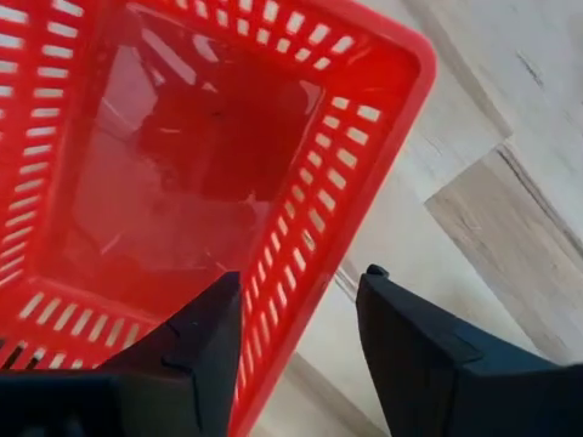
TCP approach offset of the red basket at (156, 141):
5.7 cm
horizontal and vertical end effector correction for the red basket:
Left by 5.2 cm, then up by 3.1 cm
